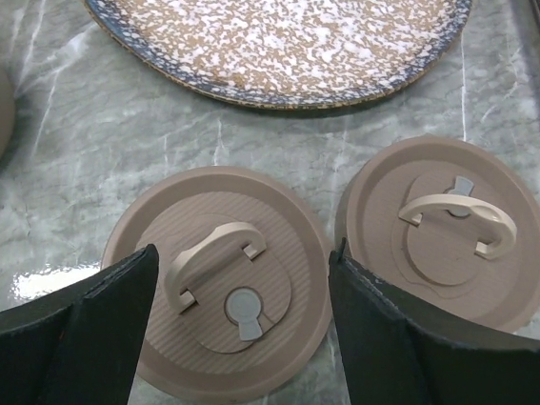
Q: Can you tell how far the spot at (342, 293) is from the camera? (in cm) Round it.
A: 13 centimeters
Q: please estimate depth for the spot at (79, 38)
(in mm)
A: 235 millimeters
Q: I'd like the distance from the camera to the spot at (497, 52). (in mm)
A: 273 millimeters
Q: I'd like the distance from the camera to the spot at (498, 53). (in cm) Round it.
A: 27 centimeters
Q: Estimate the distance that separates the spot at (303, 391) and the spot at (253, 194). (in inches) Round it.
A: 4 inches
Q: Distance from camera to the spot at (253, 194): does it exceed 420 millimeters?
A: No
